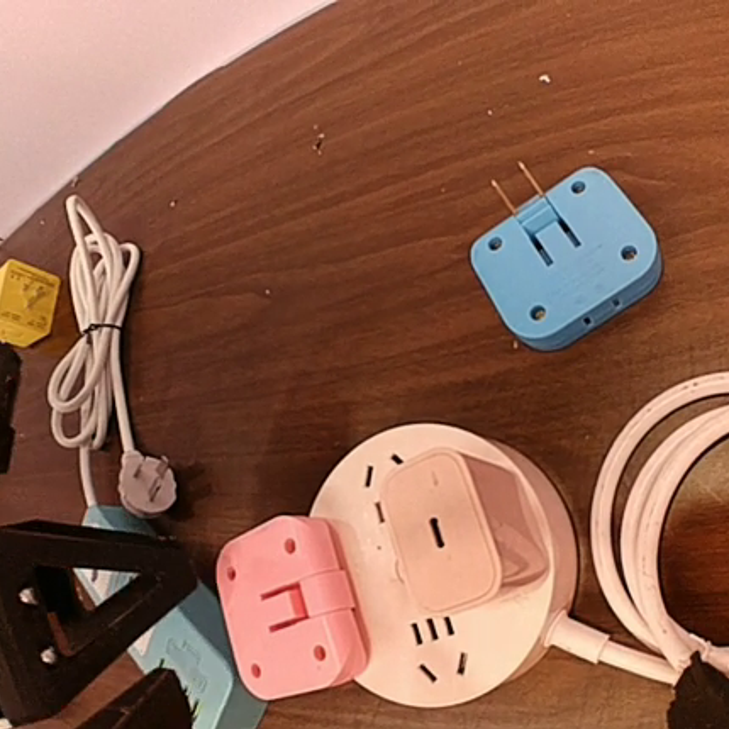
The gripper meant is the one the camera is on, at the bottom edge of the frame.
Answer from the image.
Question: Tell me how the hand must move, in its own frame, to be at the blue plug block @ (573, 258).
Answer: 53 millimetres right; 55 millimetres up; 143 millimetres forward

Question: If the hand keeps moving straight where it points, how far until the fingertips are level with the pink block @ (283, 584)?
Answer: About 93 millimetres

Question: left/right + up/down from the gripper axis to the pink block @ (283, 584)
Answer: 52 millimetres left; 53 millimetres down

